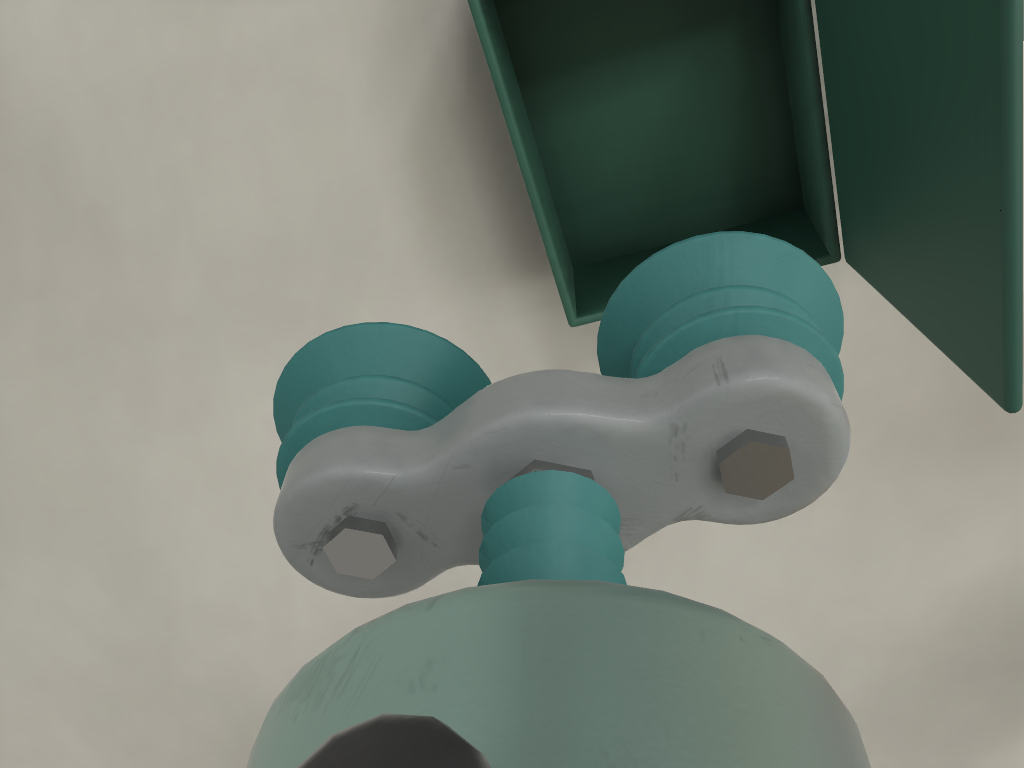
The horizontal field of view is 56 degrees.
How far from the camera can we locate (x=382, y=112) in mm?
284

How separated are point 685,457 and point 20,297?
0.28 m

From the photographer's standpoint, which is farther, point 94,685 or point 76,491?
point 94,685

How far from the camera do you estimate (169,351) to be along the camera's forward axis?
0.33 metres

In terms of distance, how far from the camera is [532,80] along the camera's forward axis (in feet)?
0.90

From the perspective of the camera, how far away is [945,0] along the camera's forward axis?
0.17 meters

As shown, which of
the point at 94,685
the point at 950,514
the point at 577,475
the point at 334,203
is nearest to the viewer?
the point at 577,475

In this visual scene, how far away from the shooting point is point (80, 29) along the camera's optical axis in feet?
0.89

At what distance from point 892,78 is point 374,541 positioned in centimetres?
15.6

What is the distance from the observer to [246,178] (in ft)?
0.97

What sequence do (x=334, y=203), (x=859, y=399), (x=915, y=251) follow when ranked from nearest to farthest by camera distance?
(x=915, y=251), (x=334, y=203), (x=859, y=399)

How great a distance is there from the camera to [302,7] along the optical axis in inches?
10.50

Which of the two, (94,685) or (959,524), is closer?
(959,524)

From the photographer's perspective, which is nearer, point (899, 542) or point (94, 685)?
point (899, 542)

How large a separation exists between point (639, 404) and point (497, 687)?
5.3 cm

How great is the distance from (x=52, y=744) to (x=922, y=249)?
454mm

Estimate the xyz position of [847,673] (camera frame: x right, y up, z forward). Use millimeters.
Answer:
(150, -129, 426)

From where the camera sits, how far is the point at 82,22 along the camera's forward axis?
10.64 inches

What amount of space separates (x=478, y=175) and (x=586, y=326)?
0.213 ft

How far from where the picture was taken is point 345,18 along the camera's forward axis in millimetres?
268

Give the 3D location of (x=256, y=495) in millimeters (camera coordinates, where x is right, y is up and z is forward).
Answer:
(-99, -43, 371)

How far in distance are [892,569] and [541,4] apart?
264mm

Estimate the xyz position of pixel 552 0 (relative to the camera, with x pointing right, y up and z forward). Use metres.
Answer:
(0.011, 0.105, 0.262)
